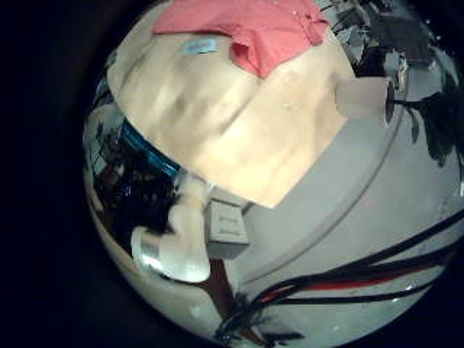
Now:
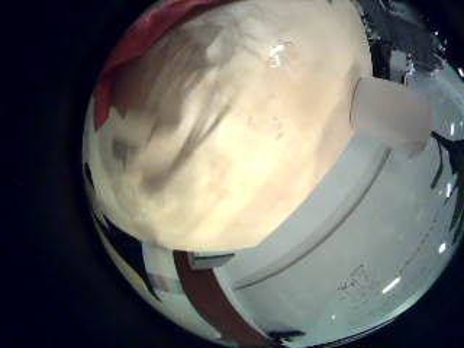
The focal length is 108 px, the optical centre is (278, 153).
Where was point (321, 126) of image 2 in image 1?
[313, 108]
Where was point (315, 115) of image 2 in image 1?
[308, 101]
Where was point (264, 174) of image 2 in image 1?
[283, 128]
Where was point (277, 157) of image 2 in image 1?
[290, 120]
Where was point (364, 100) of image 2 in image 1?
[341, 93]
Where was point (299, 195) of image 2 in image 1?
[306, 157]
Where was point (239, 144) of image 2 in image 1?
[273, 109]
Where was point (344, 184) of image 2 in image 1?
[352, 174]
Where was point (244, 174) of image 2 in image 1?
[274, 125]
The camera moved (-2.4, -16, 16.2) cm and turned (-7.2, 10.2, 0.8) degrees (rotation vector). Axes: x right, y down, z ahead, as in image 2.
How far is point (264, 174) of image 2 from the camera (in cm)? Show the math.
Same point in image 1: (283, 128)
Lens distortion: small
Without the rotation = (283, 128) rotated by (7.2, -10.2, -0.8) degrees = (263, 113)
Shift in y = 113 - 174 = -61 px
Pixels from centre = 113 - 153 = -40 px
Depth = (focal length * move down - pixels from centre * move ahead) / shift = (108 * (-16) - (-40) * 16.2) / (-61) = (-1728 - (-648)) / (-61) = -1080 / (-61) = 17.7 cm
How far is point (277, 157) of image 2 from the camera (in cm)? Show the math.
Same point in image 1: (290, 120)
Lens distortion: small
Without the rotation = (290, 120) rotated by (7.2, -10.2, -0.8) degrees = (270, 105)
Shift in y = 105 - 157 = -52 px
Pixels from centre = 105 - 153 = -48 px
Depth = (focal length * move down - pixels from centre * move ahead) / shift = (108 * (-16) - (-48) * 16.2) / (-52) = (-1728 - (-777.6)) / (-52) = -950.4 / (-52) = 18.3 cm
